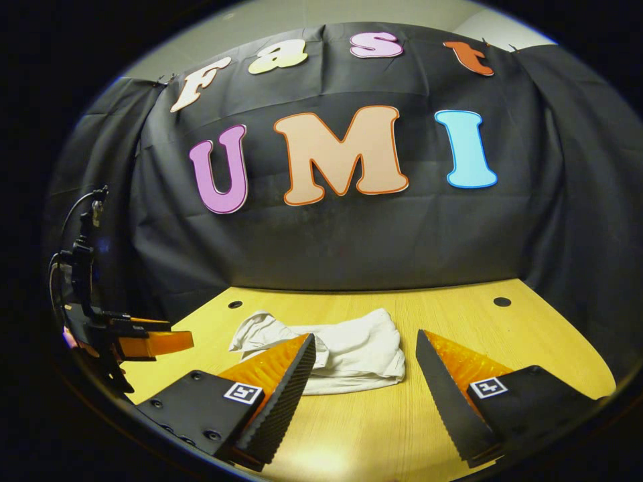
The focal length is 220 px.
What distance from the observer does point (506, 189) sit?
1.449 ft

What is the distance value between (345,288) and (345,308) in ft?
0.330

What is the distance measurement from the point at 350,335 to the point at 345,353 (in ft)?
0.167

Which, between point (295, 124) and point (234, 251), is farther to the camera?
point (234, 251)

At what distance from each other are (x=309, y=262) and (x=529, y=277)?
780 mm

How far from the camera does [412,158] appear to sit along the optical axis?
1.652ft

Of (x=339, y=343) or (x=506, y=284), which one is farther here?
(x=506, y=284)

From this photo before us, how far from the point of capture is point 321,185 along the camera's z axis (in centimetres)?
56.9

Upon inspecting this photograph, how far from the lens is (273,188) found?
59.7 cm

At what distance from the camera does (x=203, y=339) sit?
46.0 cm

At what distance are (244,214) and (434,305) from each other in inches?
25.00

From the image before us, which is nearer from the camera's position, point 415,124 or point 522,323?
point 522,323

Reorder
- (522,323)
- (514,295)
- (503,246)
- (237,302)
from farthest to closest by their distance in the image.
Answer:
(237,302), (503,246), (514,295), (522,323)

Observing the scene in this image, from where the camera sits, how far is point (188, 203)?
0.662 metres

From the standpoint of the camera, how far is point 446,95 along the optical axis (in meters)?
0.433

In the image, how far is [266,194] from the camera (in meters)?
0.607

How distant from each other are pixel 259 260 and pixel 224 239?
15.3 centimetres

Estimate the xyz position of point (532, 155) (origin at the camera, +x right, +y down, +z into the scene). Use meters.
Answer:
(0.657, -0.336, 0.381)

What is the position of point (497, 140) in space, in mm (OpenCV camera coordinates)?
(514, -367, 419)

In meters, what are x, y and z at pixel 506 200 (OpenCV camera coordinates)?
(0.531, -0.145, 0.449)

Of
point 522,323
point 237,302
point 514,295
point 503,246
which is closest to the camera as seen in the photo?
point 522,323

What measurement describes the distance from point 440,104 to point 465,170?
0.843 feet

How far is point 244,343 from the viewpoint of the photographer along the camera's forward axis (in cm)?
42.5
